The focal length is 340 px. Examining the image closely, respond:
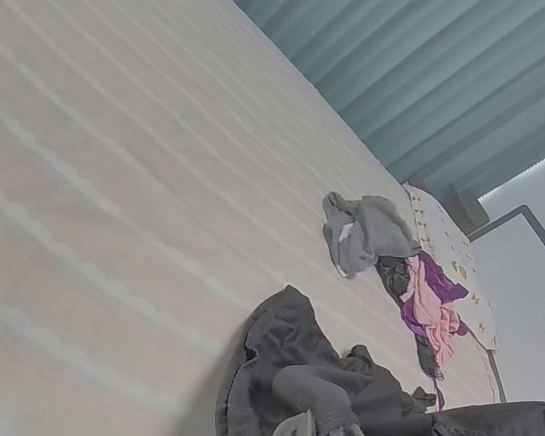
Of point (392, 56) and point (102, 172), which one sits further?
point (392, 56)

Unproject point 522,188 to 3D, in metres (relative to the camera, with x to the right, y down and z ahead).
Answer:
(1.329, -0.184, 1.525)

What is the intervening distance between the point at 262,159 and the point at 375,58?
48.13 inches

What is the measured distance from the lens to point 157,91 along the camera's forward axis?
1.722ft

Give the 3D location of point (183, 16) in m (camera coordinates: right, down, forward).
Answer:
(-0.231, -0.502, 0.782)

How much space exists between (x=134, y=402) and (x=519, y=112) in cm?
200.2

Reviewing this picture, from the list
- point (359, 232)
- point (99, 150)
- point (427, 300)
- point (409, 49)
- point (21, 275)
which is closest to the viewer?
point (21, 275)

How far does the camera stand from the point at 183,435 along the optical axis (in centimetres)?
26.0

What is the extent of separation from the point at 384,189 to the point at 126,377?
1.15 meters

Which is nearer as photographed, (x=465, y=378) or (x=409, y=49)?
(x=465, y=378)

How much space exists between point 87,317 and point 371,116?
5.554 ft

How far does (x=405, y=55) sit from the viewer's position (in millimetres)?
1490

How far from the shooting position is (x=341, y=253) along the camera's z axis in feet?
2.03

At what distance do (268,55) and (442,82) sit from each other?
93.4cm

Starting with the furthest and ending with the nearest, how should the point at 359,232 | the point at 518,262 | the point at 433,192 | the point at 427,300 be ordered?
the point at 433,192, the point at 518,262, the point at 427,300, the point at 359,232

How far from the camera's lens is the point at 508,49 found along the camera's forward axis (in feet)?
4.36

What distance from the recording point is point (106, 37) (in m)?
0.50

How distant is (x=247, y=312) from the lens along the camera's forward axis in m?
0.40

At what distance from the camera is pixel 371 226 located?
0.64 m

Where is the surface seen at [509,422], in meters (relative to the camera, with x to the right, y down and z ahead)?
(0.165, 0.144, 0.177)

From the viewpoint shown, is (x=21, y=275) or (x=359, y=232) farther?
(x=359, y=232)

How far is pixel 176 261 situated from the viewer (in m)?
0.37

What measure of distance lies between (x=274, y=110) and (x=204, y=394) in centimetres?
71.4
